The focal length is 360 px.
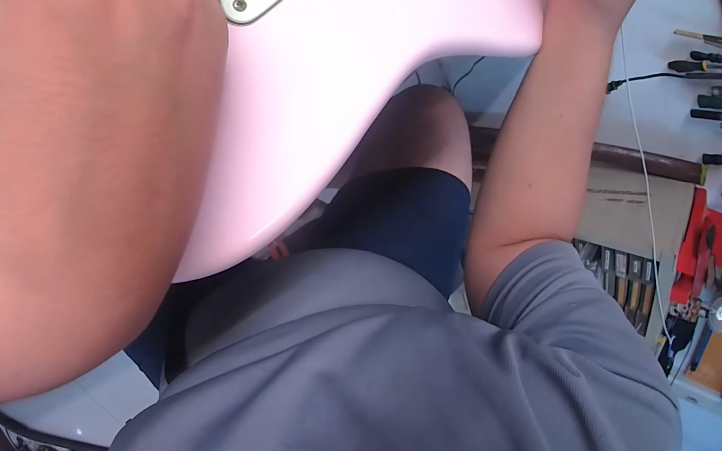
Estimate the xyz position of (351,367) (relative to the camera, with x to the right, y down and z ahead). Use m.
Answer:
(-0.003, 0.091, 0.216)

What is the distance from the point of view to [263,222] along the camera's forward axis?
0.499 feet

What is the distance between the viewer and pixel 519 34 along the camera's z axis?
22.3cm

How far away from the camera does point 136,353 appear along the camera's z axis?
0.36m

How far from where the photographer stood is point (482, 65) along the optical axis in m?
1.01

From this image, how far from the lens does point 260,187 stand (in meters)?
0.15

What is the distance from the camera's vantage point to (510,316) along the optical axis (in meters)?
0.26

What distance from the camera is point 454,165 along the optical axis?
521mm

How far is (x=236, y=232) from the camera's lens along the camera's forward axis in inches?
5.74

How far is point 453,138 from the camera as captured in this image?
1.735ft

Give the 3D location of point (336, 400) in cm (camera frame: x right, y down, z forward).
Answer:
(-1.0, 10.5, 19.4)

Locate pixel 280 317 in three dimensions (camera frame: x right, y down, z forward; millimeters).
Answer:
(-71, 85, 311)
